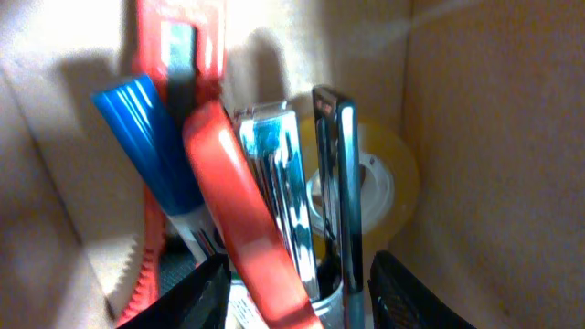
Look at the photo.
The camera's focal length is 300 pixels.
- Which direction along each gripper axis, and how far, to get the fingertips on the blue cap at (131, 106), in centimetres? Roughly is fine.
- Left by 4 centimetres, up by 5 centimetres and forward by 0 centimetres.
